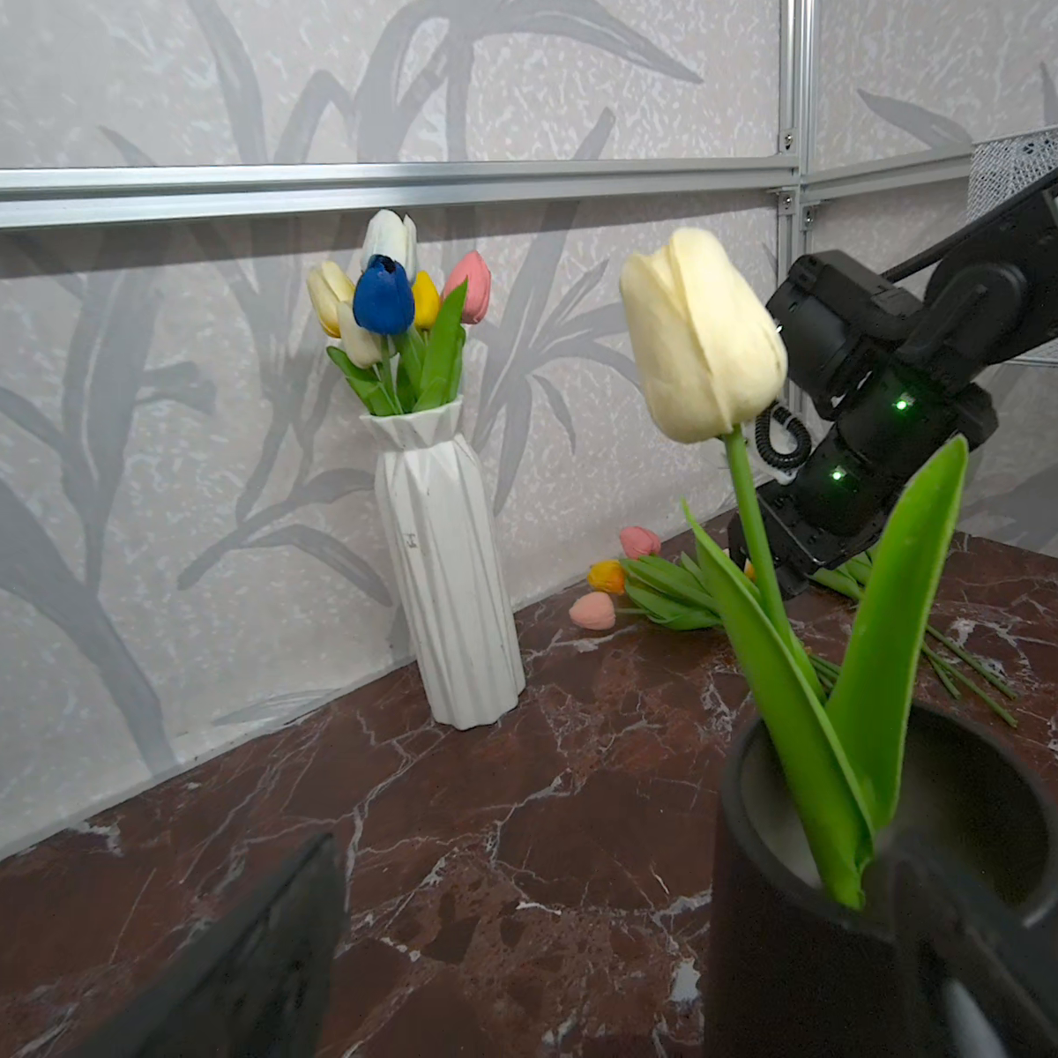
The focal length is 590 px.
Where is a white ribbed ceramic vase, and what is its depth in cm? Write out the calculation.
Position in the image: (434, 504)
Edge pixels: (412, 414), (484, 724)
Apparent span = sqrt((484 - 412)**2 + (724 - 414)**2) = 318 px
Real span ~ 23.7 cm
Distance = focal length * real span / apparent span = 590 * 23.7 / 318 = 44.0 cm
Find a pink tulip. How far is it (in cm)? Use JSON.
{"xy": [639, 541], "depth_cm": 62.5}
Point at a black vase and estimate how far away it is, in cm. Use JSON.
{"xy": [798, 986], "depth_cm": 12.1}
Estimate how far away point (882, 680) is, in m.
0.130
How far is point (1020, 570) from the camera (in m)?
0.605
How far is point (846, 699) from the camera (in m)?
0.136
